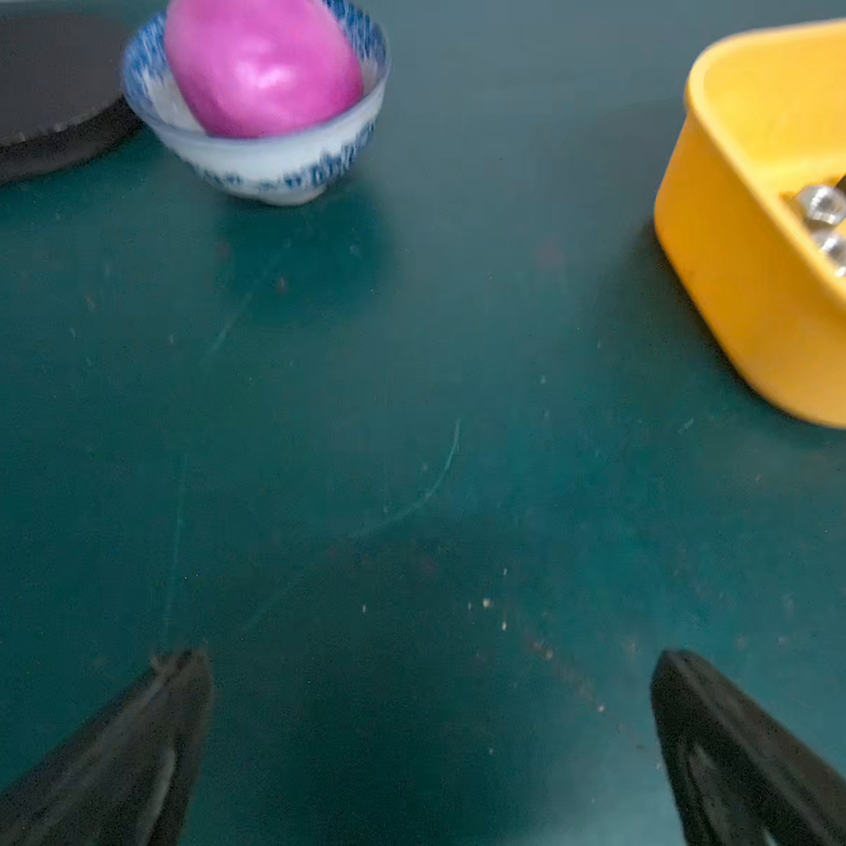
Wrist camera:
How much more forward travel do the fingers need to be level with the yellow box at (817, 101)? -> 214 mm
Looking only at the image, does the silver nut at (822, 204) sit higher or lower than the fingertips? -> higher
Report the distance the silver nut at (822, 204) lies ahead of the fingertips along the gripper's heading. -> 196 mm
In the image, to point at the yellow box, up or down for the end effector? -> up
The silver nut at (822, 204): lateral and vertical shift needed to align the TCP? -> right by 198 mm, up by 66 mm
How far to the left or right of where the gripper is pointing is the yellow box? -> right by 193 mm
